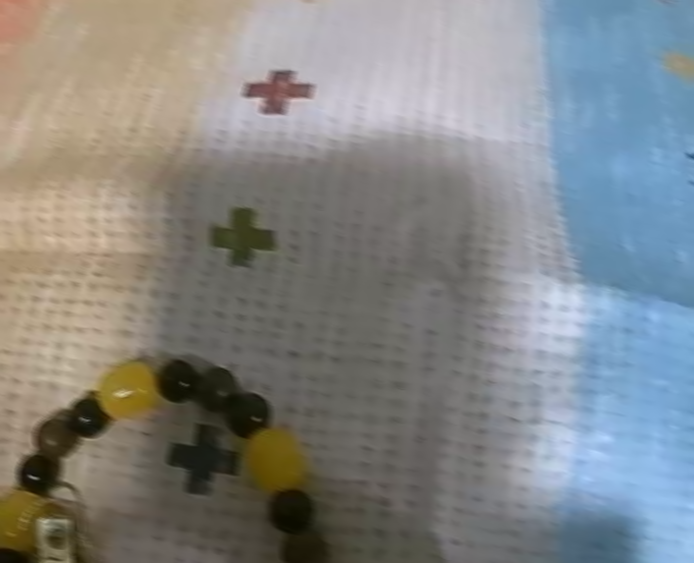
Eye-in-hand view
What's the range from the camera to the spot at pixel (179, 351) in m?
0.142
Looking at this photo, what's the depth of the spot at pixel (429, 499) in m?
0.127
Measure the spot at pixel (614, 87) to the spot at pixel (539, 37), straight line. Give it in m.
0.031
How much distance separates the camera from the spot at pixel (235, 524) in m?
0.124
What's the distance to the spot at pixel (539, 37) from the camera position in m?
0.206
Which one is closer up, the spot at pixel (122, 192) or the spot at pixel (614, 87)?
spot at pixel (122, 192)
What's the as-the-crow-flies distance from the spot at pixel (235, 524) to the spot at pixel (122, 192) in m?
0.093
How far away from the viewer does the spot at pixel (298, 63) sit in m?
0.190
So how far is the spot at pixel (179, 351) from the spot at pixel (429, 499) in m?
0.066
